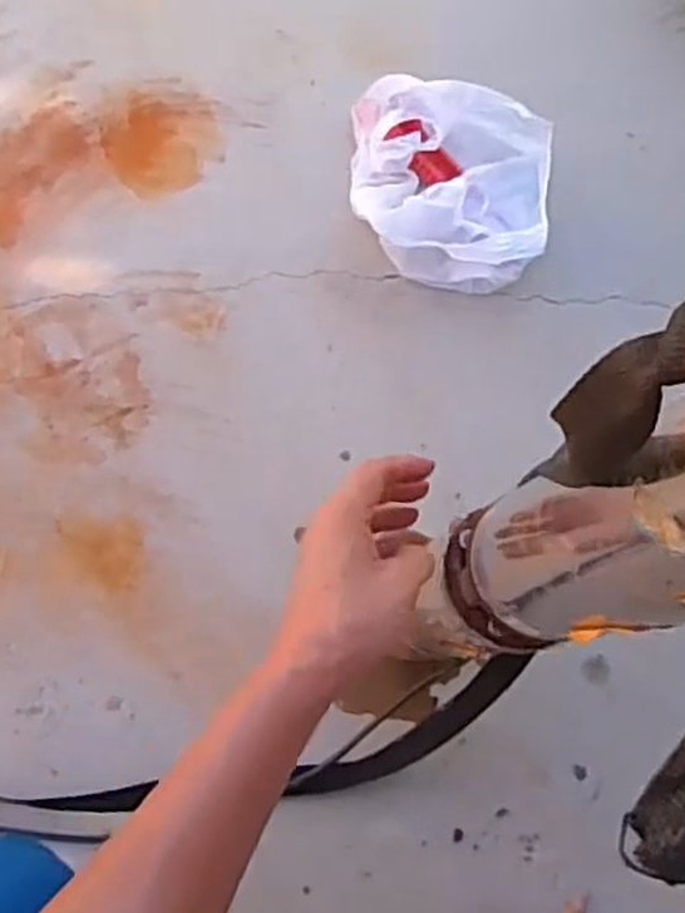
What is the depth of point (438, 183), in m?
0.889
